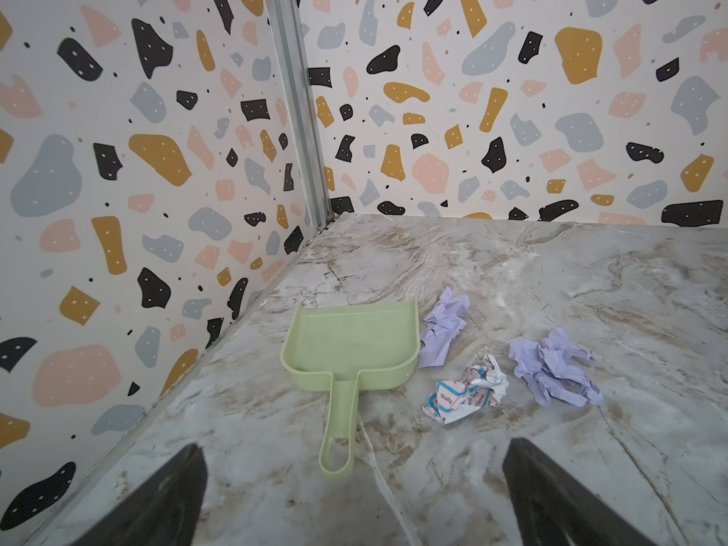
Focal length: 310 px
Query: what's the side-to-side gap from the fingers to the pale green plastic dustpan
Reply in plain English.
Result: That's 1 mm to the right.
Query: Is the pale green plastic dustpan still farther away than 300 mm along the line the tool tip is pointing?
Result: no
